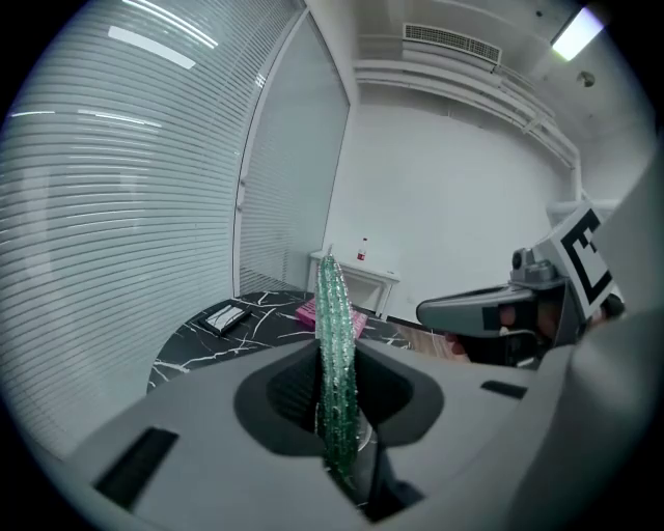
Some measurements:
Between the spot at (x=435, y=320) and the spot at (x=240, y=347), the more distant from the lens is the spot at (x=240, y=347).
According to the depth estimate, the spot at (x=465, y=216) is 1426mm from the camera.
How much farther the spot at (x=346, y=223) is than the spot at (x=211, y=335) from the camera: 1237mm.
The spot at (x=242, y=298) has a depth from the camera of 607mm.
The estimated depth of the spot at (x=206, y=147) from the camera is 351mm.
